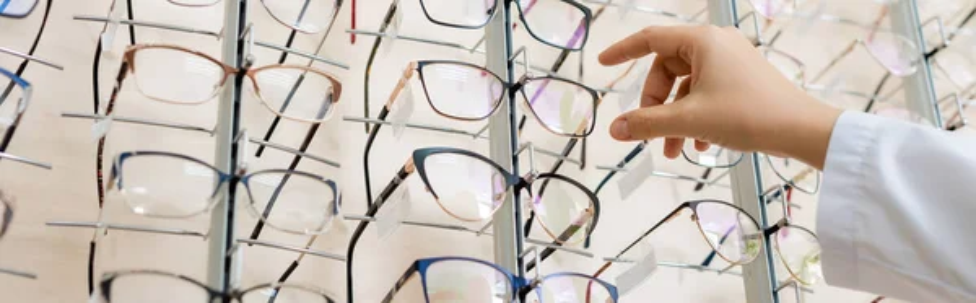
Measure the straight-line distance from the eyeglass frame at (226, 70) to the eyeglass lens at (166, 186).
My estimate is 9.2 centimeters.
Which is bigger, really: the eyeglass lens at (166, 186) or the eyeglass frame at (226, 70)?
The eyeglass frame is the bigger object.
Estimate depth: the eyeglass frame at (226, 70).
About 105.6 centimeters from the camera.
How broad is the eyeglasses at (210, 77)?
Around 13.9 centimeters, I'd say.
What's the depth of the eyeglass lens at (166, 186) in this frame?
Estimated at 100.3 centimeters.
